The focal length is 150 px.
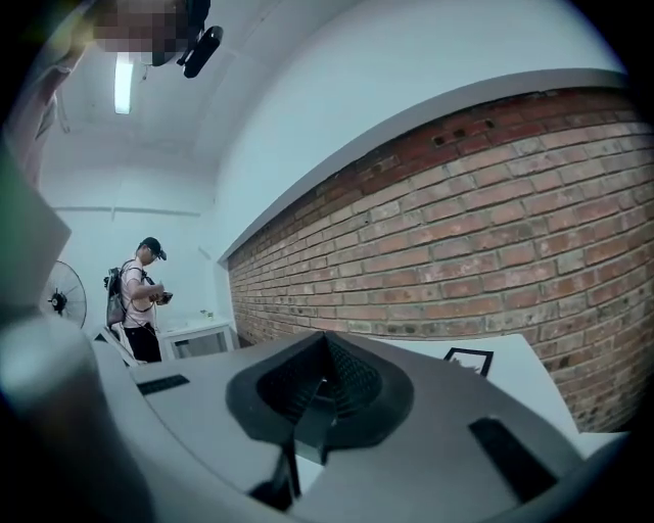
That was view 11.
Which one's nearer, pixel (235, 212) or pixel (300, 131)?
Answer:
Pixel (300, 131)
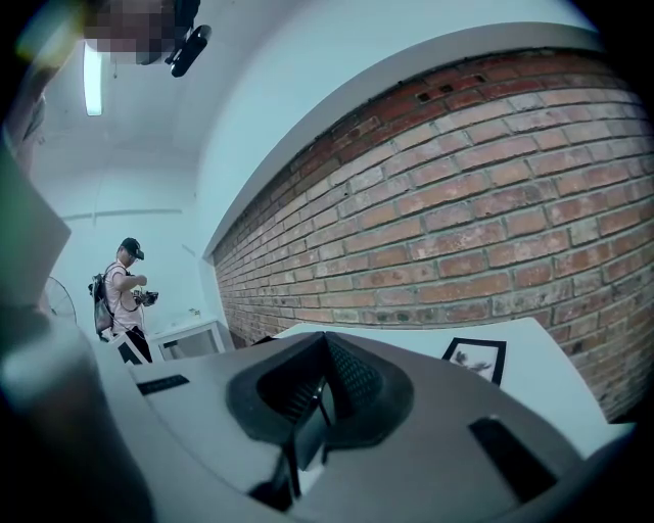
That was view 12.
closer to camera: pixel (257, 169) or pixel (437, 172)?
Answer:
Pixel (437, 172)
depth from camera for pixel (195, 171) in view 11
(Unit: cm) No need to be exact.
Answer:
Approximately 176 cm
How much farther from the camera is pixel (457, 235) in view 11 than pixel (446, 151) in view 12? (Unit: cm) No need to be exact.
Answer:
9 cm
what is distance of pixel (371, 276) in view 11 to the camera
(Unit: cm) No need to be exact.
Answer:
Approximately 55 cm
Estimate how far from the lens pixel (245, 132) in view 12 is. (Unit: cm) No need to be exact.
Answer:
Approximately 61 cm
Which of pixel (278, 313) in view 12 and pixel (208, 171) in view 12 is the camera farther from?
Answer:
Pixel (208, 171) in view 12
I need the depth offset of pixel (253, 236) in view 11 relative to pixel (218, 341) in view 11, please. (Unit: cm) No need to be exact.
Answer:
Approximately -33 cm
